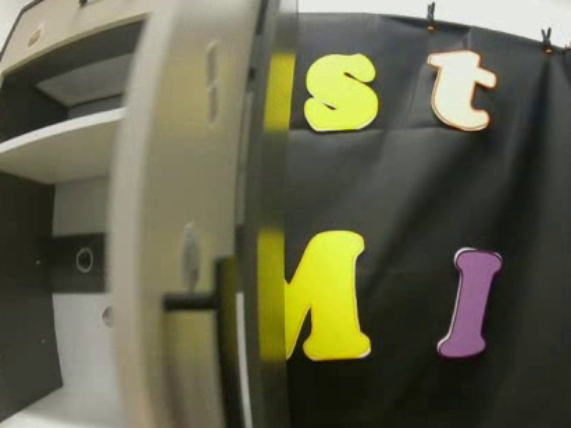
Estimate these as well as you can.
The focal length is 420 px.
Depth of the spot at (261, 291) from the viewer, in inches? 16.9 in
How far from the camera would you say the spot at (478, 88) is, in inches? 39.6 in
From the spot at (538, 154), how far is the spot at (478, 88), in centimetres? 26.4 cm
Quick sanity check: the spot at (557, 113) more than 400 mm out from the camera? yes
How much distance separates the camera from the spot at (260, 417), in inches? 15.3 in
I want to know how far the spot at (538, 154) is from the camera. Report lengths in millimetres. 981 mm
